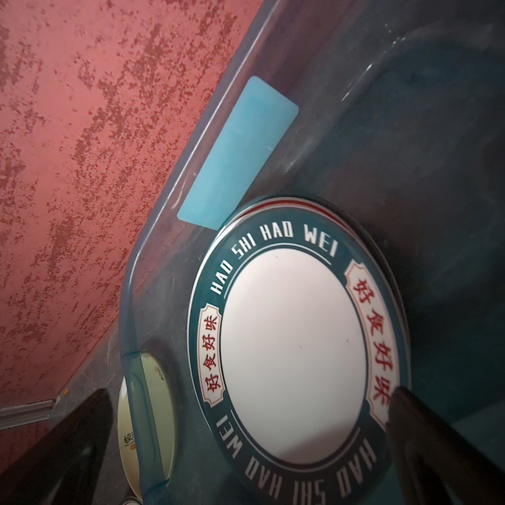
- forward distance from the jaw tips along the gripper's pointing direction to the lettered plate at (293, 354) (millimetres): 79
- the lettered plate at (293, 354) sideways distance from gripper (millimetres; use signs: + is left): -34
